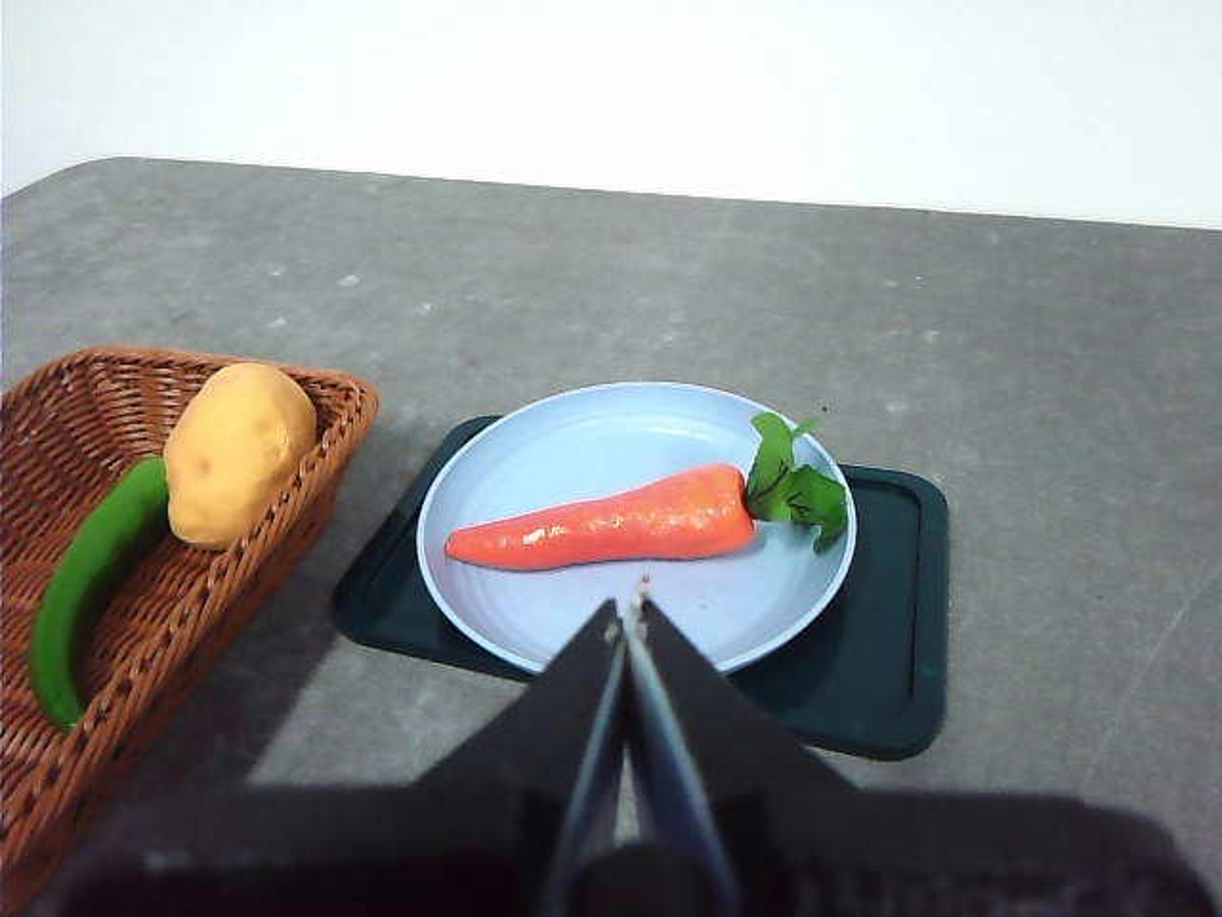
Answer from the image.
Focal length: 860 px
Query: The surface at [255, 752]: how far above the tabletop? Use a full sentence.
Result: Relative to the tabletop, the height of the surface at [255, 752] is 0.0 centimetres.
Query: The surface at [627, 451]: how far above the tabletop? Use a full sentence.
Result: Relative to the tabletop, the height of the surface at [627, 451] is 1.6 centimetres.
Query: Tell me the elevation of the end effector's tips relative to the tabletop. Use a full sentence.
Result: The fingertips are 19.8 centimetres off the tabletop.
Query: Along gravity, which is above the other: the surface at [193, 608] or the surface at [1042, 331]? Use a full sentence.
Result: The one that's higher is the surface at [193, 608].
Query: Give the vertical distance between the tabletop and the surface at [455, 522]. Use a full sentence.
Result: The surface at [455, 522] is 2.3 centimetres above the tabletop.
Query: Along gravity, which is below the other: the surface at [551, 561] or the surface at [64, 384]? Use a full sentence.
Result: The one that's lower is the surface at [551, 561].
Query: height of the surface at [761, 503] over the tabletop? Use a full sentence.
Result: Measured up from the tabletop, the surface at [761, 503] is at 3.7 centimetres.
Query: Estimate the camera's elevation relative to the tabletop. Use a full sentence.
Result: The lens's height over the tabletop is 29.8 centimetres.
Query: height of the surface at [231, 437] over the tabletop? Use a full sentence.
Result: Measured up from the tabletop, the surface at [231, 437] is at 7.8 centimetres.
